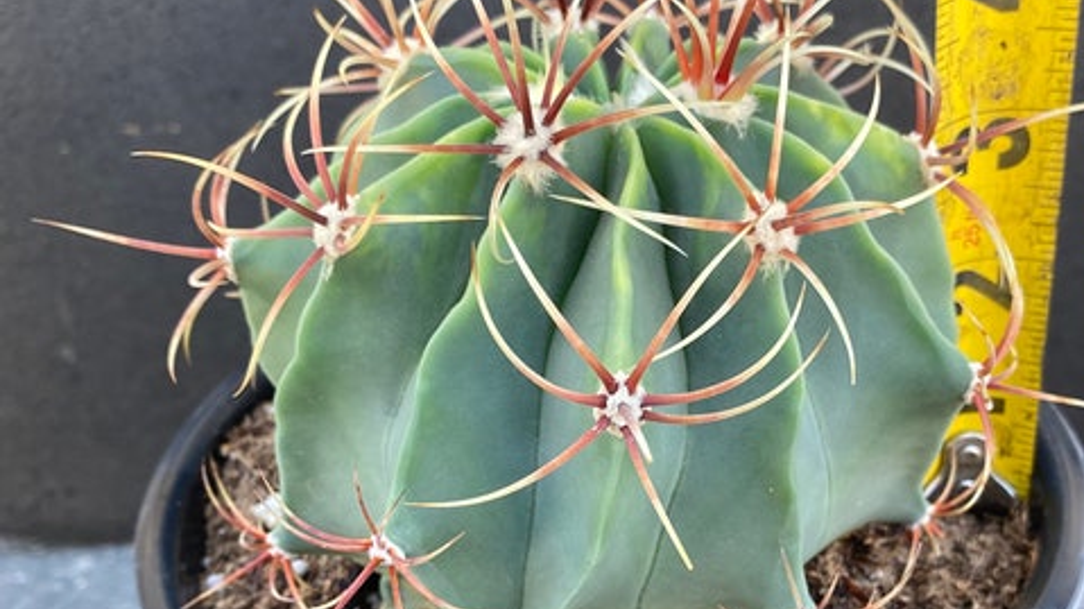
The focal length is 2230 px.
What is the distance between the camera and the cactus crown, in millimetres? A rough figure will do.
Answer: Around 347 mm
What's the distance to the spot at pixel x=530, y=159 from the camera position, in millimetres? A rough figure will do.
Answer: Around 343 mm
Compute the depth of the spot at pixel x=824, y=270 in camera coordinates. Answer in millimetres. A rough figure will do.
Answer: Around 355 mm
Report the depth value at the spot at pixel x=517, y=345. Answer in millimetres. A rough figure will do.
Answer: Around 350 mm
